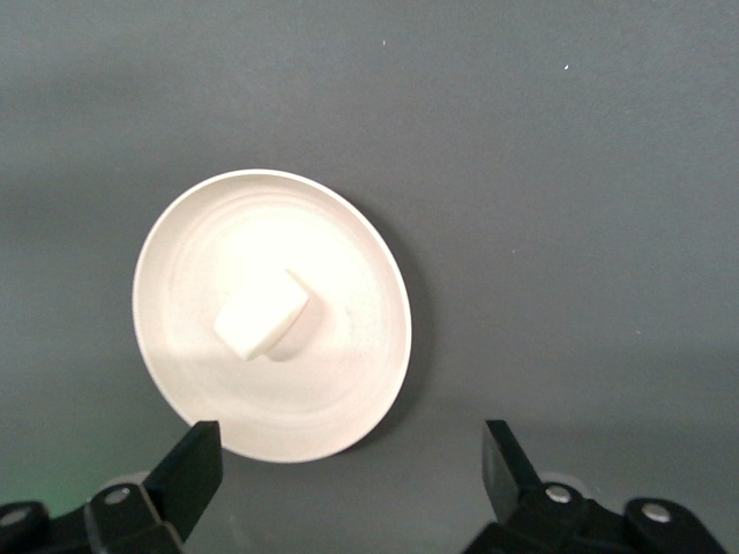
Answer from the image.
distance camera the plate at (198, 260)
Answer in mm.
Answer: 311 millimeters
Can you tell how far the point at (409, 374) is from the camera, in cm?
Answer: 30.6 centimeters
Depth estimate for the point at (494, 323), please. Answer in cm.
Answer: 28.8 centimeters
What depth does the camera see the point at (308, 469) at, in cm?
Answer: 33.4 centimeters
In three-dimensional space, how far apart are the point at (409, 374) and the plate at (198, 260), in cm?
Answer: 16.7 centimeters
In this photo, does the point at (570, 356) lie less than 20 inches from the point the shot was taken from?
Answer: yes
